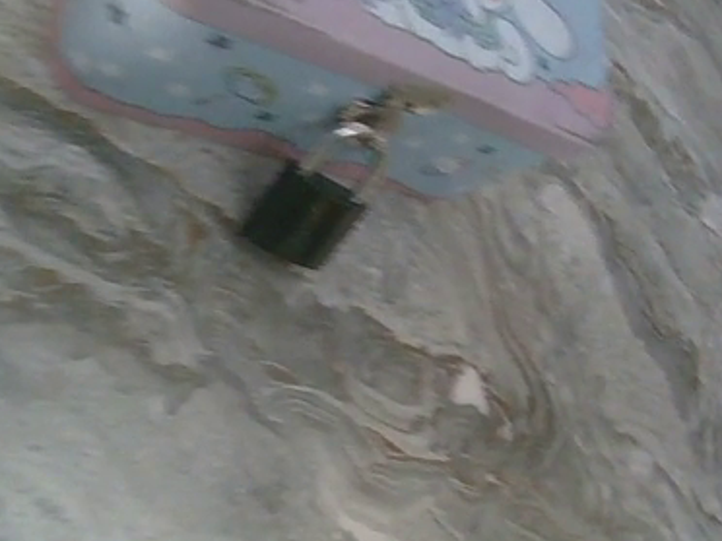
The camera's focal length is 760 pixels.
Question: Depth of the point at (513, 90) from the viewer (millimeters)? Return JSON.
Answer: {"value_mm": 241}

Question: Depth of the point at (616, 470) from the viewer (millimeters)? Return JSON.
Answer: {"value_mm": 369}

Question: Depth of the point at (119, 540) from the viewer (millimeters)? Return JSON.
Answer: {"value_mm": 200}

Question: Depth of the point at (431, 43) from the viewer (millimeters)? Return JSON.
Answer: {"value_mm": 218}

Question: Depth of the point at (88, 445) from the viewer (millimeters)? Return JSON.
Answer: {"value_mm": 201}

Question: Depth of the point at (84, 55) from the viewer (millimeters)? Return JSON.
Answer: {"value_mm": 206}

